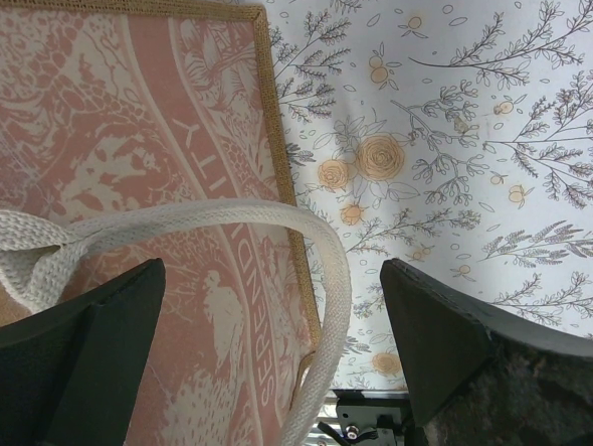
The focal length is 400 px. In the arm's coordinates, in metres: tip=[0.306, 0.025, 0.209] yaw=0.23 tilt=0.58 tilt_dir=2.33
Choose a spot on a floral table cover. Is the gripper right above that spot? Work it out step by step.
Floral table cover: at (435, 81)
Spot straight below the gripper: (352, 145)
Offset right in the picture ≈ 0.059 m
Offset up in the picture ≈ 0.053 m
Picture right, in the arm's axes = (cos(yaw), sin(yaw)) = (cos(0.23), sin(0.23)) = (0.974, 0.228)
Picture up, in the arm's axes = (-sin(yaw), cos(yaw)) = (-0.228, 0.974)
Move = offset right × picture right + offset up × picture up = 0.059 × (0.974, 0.228) + 0.053 × (-0.228, 0.974) = (0.045, 0.065) m
Goal = tip + move = (0.306, 0.025) + (0.045, 0.065) = (0.351, 0.090) m
Distance to move = √(0.045² + 0.065²) = 0.079 m
Lined up (within 0.02 m)? 0.079 ≥ 0.02, so no
